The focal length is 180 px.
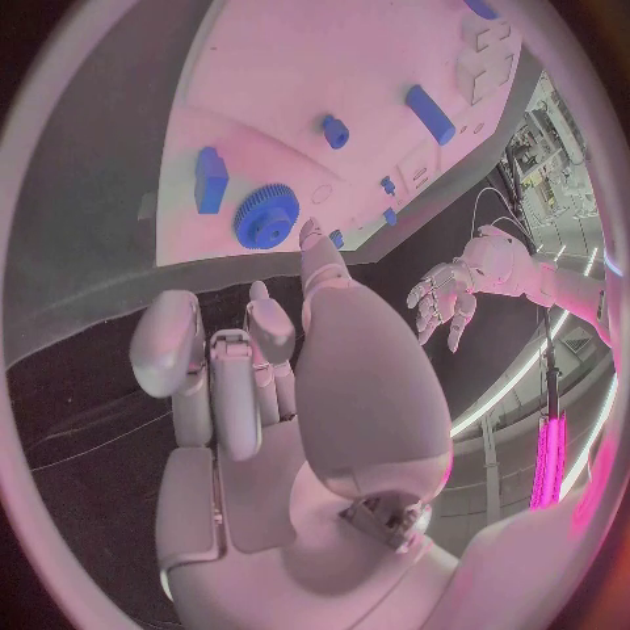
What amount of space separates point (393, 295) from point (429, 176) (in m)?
0.750

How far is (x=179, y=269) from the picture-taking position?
0.146 m

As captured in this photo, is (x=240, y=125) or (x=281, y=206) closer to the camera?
(x=240, y=125)

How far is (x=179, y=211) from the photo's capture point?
0.304ft

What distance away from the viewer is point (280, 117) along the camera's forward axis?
73mm

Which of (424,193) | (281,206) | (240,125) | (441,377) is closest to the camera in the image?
(240,125)

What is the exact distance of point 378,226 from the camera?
1.140 ft

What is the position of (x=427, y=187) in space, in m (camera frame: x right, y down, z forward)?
(0.240, -0.207, 0.279)

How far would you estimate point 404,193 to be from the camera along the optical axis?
262mm

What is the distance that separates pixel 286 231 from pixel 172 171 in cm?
10.0

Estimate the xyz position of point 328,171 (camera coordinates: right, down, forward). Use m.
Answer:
(0.018, -0.105, 0.143)

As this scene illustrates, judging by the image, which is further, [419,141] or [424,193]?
[424,193]

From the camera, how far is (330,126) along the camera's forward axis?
0.267 feet

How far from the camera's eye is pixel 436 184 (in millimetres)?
283

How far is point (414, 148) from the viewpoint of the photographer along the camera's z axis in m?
0.157

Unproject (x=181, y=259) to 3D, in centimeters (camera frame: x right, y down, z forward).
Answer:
(-11.1, -3.9, 12.9)

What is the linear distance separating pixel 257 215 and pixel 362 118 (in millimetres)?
100

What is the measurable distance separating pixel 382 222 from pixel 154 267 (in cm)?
38.9

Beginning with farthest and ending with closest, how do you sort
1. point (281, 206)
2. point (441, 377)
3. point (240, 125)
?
point (441, 377), point (281, 206), point (240, 125)

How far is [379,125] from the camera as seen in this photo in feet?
0.343

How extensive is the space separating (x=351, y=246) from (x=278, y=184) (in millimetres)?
270

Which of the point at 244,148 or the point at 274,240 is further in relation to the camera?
the point at 274,240
